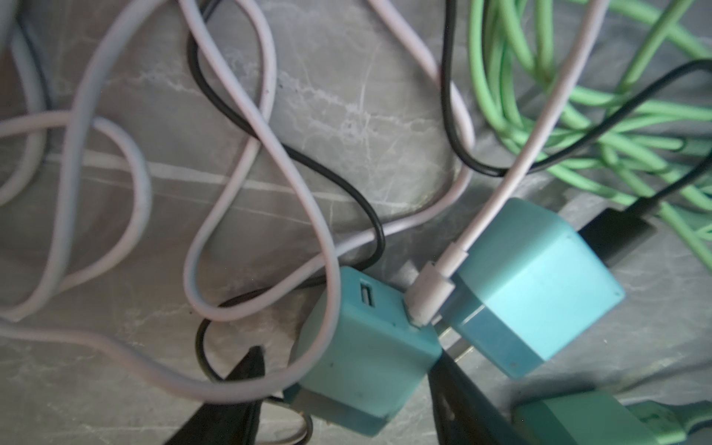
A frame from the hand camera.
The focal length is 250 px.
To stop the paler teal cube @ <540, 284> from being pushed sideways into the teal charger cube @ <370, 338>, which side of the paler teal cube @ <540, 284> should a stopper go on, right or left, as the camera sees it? left
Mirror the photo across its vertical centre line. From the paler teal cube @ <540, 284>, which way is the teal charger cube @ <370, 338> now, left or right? right
